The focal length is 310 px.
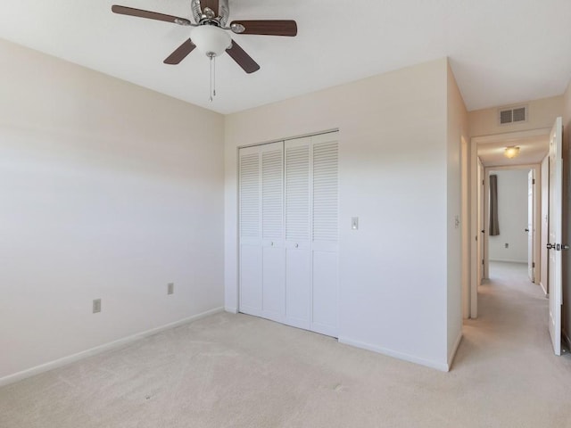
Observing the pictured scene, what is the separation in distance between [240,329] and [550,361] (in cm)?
278

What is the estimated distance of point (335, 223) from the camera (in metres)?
3.12

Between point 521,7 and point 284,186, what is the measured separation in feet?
7.71

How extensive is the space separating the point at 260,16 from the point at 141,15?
0.74 m

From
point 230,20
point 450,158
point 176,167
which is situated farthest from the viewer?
point 176,167

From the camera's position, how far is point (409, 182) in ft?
8.55

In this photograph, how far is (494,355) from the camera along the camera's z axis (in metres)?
2.73

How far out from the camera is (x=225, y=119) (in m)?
3.98

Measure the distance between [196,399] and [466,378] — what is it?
77.0 inches

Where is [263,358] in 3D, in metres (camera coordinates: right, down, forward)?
(-0.19, 1.23, 2.65)

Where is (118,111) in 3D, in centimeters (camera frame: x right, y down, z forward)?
(-155, -95, 290)

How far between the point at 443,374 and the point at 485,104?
114 inches

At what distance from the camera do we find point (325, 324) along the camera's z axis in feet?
10.4

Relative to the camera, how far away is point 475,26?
6.68 feet

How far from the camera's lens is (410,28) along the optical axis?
209cm

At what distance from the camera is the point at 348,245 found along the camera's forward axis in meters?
2.93

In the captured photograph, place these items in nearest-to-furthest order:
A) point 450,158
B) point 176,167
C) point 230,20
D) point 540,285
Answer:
point 230,20, point 450,158, point 176,167, point 540,285

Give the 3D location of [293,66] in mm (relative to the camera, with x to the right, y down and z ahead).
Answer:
(64, -1245, 2635)

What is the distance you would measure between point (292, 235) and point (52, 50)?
2611mm

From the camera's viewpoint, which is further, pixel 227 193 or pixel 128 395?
pixel 227 193

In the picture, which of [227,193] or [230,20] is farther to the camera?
[227,193]

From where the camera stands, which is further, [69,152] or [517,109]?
[517,109]

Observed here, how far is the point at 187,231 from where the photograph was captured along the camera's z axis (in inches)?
139
